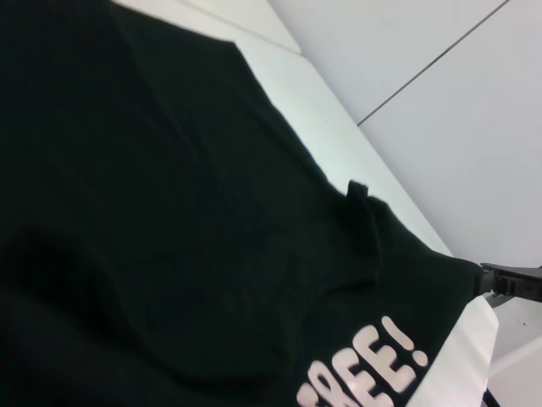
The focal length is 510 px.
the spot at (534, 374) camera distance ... 83.2 cm
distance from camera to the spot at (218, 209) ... 41.2 cm
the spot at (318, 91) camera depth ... 91.4 cm
